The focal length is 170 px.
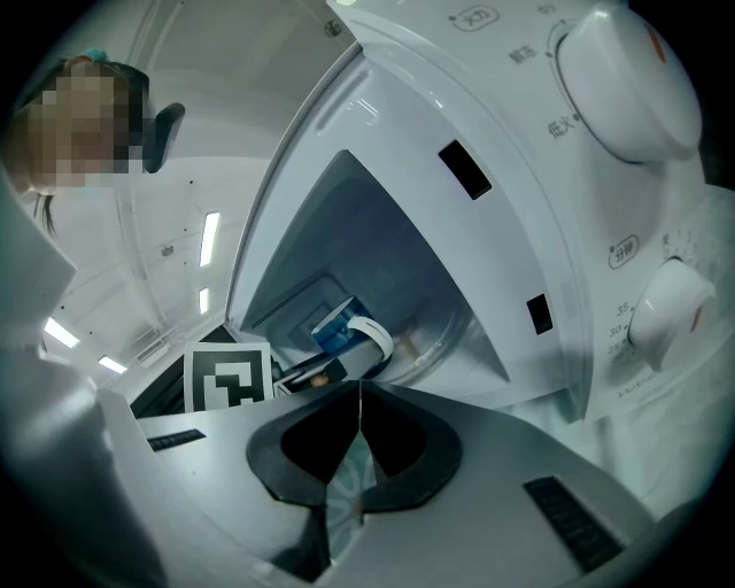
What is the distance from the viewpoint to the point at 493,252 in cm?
6.4

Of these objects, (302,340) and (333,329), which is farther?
(302,340)

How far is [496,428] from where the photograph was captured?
0.154ft

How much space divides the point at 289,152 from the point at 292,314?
0.30 m

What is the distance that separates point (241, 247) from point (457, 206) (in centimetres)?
15.5

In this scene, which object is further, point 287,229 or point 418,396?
point 287,229

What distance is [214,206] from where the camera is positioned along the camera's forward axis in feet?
7.21

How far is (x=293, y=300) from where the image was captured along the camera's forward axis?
1.077 feet

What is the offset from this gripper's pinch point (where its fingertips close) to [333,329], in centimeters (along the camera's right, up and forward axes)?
(-2.8, 1.6, 7.9)

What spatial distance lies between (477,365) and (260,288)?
21.0cm

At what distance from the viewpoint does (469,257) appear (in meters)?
0.07

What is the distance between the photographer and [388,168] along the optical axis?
0.213ft

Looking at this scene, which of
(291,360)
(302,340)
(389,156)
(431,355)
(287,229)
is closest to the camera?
(389,156)

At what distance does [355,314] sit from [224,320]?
0.702 ft

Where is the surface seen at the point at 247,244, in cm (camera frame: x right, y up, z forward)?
(-9.7, 4.1, 12.3)

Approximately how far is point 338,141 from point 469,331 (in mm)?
187

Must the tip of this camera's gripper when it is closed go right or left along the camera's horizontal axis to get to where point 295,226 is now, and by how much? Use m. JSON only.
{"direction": "left", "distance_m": 0.039}

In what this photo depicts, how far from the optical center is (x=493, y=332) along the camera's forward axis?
0.270 ft

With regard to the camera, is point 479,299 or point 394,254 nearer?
point 479,299

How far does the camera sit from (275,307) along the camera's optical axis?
290mm

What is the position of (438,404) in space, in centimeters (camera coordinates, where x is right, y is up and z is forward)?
(3.4, -5.1, 7.0)

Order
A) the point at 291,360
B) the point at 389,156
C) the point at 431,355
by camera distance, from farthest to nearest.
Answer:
the point at 291,360 → the point at 431,355 → the point at 389,156

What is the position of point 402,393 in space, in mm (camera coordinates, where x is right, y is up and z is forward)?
(19, -52, 83)

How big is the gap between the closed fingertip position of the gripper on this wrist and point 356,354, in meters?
0.06

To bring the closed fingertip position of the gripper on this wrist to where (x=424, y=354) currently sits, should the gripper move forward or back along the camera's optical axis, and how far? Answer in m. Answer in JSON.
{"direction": "forward", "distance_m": 0.076}

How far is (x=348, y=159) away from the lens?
72 millimetres

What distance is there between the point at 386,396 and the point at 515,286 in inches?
3.23
